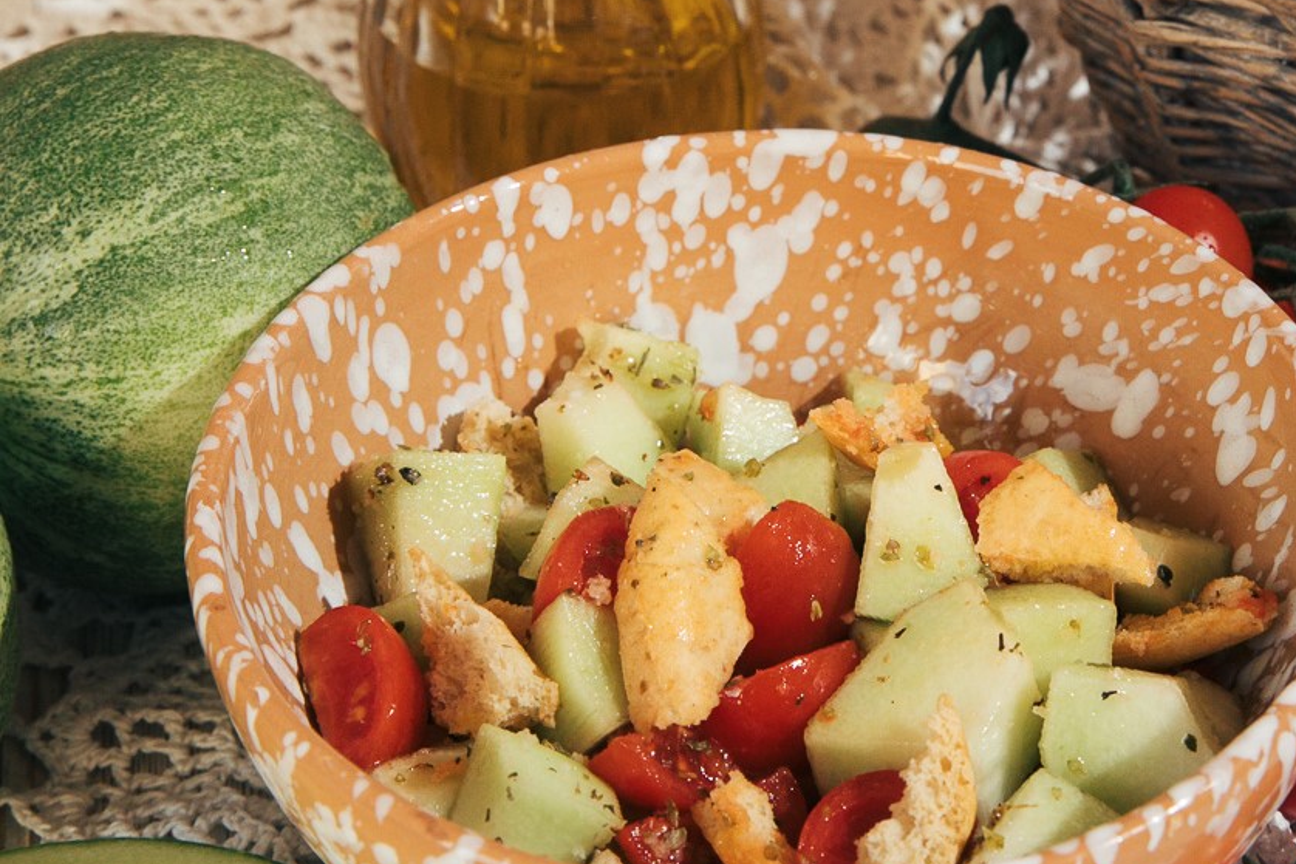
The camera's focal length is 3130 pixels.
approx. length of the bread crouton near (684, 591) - 4.4 cm.
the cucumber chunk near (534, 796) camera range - 49.5 cm.
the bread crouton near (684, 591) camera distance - 51.1 cm.
